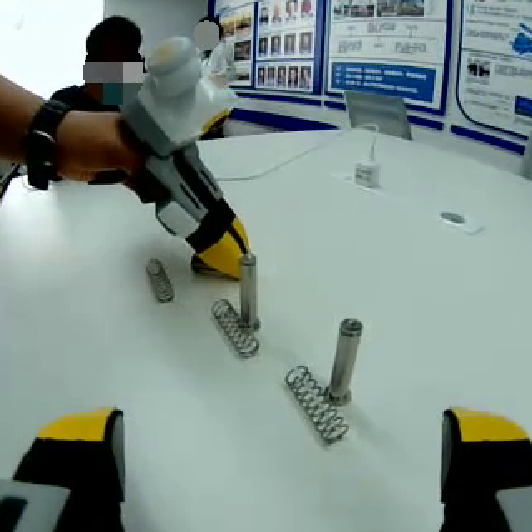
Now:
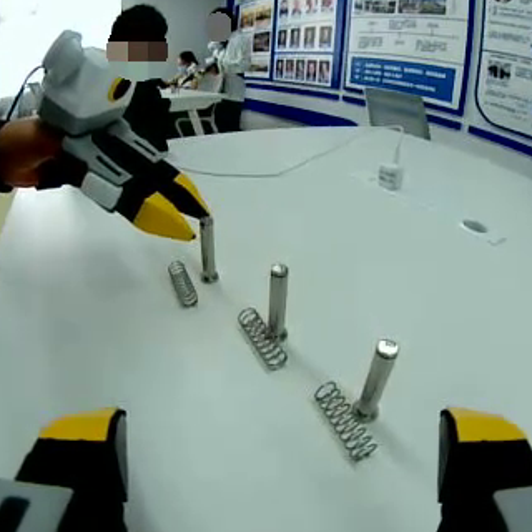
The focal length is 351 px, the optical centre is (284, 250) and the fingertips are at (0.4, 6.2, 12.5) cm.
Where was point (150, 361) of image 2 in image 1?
[129, 355]
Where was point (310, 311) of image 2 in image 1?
[282, 301]
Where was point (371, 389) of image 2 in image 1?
[340, 371]
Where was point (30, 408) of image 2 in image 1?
[20, 407]
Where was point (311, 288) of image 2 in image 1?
[288, 280]
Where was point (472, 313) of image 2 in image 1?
[449, 300]
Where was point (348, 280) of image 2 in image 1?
[322, 271]
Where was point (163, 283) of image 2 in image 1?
[142, 280]
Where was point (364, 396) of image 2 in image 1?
[335, 379]
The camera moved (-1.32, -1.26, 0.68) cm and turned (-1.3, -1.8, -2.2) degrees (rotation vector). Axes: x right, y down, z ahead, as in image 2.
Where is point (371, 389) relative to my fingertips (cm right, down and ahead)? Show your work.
Match in image 1: (340, 371)
Lens distortion: too large to triangulate
Depth ~ 17.5 cm
Right of the camera ~ 4.7 cm
Down from the camera ~ 7.6 cm
Offset = (right, down, depth) - fingertips = (4.7, 7.6, 17.5) - (0.4, 6.2, 12.5) = (4.3, 1.4, 5.0) cm
Between the fingers? no
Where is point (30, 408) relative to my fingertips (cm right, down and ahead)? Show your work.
Match in image 1: (20, 407)
Lens distortion: too large to triangulate
Depth ~ 16.2 cm
Right of the camera ~ -16.0 cm
Down from the camera ~ 10.0 cm
Offset = (right, down, depth) - fingertips = (-16.0, 10.0, 16.2) - (0.4, 6.2, 12.5) = (-16.4, 3.8, 3.7) cm
Between the fingers? no
